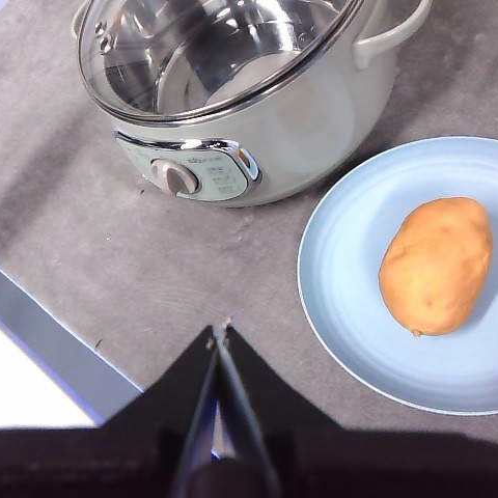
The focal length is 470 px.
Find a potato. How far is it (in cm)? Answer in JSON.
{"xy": [435, 265], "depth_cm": 28.8}
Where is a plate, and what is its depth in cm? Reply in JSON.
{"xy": [481, 368], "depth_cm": 30.4}
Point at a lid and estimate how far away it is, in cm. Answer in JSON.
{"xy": [161, 59], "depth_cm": 43.7}
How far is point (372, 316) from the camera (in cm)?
34.4
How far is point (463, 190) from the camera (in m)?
0.356
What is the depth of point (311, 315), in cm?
34.7
